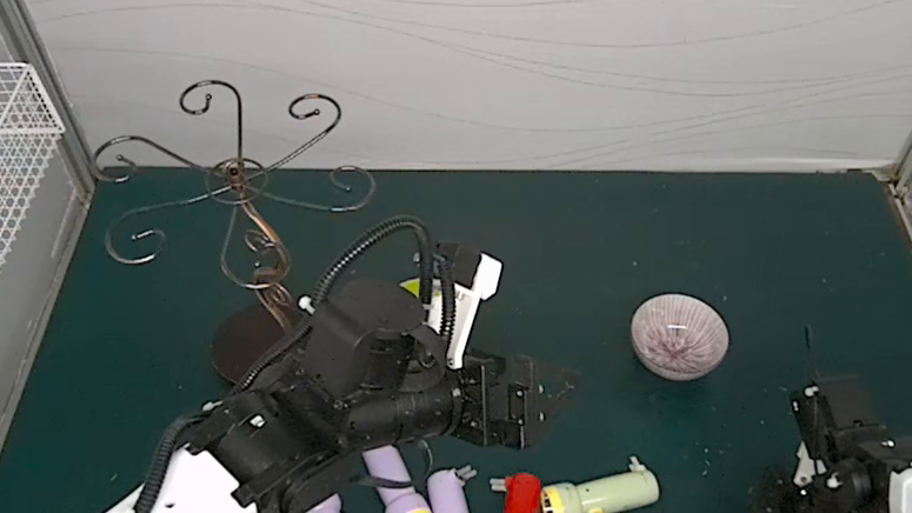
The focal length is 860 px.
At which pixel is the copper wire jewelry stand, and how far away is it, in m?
(254, 350), 1.019 m
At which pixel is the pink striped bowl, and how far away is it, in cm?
(684, 337), 104.6 cm
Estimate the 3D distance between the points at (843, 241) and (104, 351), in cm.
97.5
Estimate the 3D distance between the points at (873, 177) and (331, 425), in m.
1.007
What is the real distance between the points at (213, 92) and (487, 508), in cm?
51.0
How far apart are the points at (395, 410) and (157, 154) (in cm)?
37.2
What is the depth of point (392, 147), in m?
1.238
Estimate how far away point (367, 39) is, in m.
1.094
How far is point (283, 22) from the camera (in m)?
1.067
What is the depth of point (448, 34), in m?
1.103
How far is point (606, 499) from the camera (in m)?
0.913
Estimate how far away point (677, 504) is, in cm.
91.1
